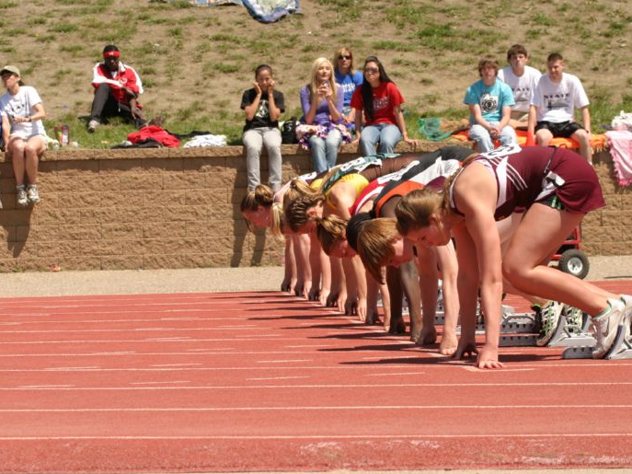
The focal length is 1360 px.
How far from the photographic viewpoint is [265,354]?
30.1 feet

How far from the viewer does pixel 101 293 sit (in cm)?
1557

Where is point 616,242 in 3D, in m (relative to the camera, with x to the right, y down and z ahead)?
(4.02, 0.07, 18.16)

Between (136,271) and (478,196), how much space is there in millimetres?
11065

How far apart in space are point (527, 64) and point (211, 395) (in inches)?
869

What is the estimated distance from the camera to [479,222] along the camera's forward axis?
24.0 feet

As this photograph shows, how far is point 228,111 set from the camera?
2541 centimetres

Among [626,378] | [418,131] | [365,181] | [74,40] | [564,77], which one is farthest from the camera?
[74,40]

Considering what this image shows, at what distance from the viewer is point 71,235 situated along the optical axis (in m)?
17.8

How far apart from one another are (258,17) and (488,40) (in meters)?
5.19

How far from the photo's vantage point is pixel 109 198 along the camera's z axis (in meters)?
17.9

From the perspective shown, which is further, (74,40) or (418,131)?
(74,40)

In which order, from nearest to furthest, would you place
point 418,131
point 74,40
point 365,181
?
point 365,181 < point 418,131 < point 74,40

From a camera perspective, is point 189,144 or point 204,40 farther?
point 204,40

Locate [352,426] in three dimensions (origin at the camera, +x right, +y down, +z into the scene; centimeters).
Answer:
(16, 84, 601)

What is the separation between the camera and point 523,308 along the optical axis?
12.2m

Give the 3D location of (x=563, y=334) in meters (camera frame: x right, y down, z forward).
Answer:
(1.61, 0.63, 8.82)

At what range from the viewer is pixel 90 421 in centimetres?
643

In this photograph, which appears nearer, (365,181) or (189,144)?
(365,181)

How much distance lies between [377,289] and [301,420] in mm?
4410

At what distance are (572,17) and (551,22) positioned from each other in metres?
0.66

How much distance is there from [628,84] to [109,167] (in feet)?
45.2

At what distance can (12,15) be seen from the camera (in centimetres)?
3103
